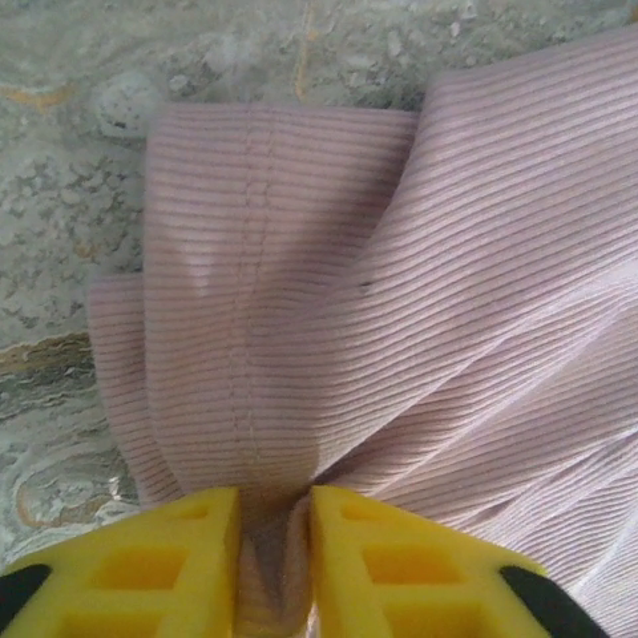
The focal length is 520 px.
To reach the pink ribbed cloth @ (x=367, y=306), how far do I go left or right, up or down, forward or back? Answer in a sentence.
1.4 cm right, 4.0 cm up and 0.3 cm forward to get there.

